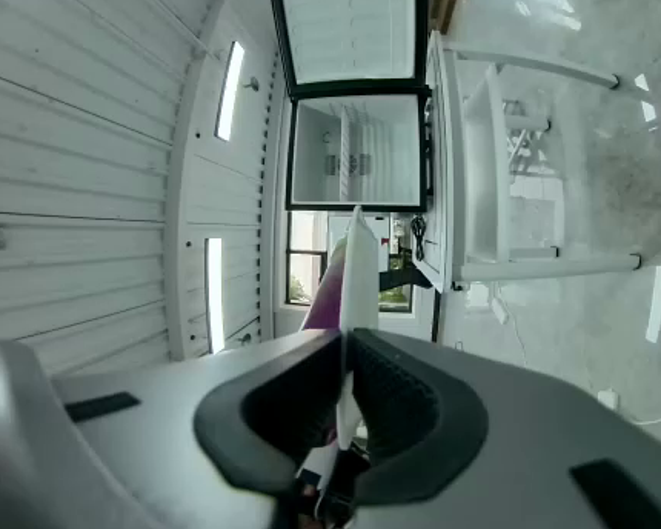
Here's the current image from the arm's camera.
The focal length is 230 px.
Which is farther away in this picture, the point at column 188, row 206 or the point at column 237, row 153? the point at column 237, row 153
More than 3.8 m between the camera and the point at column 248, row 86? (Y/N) N
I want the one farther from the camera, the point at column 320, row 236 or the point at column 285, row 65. the point at column 320, row 236
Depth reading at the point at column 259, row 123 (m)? 3.18 m
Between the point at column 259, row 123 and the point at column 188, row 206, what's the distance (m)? 1.93 m
